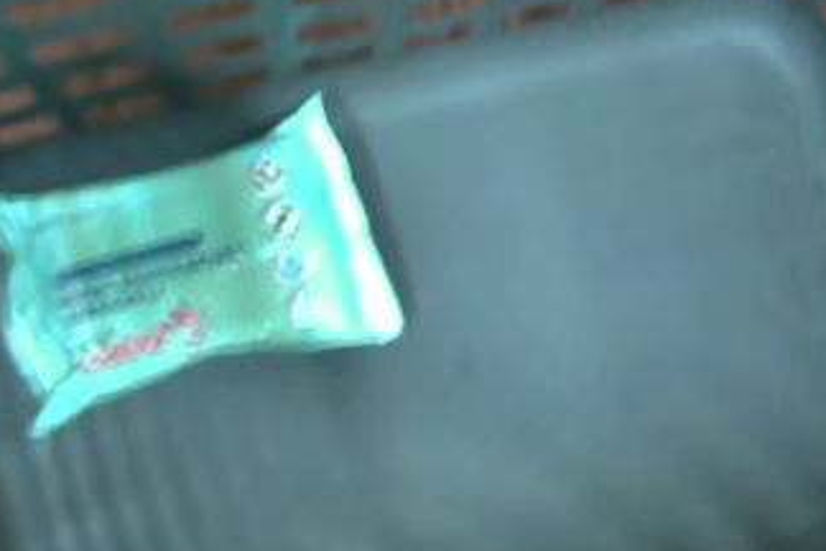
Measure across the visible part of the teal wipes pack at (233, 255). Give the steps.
Real size ~ 13.0 cm
Opposite edges: (3, 327), (366, 214)
Size in pixels = sqrt((366 - 3)**2 + (327 - 214)**2) = 380 px
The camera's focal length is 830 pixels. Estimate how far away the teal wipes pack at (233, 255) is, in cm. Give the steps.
Distance from the camera = focal length * real size / size in pixels = 830 * 13.0 / 380 = 28.4 cm
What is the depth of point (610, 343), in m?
0.326
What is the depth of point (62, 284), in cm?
26.8
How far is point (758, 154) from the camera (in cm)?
33.5
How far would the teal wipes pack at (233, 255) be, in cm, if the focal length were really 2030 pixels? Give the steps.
Distance from the camera = focal length * real size / size in pixels = 2030 * 13.0 / 380 = 69.4 cm
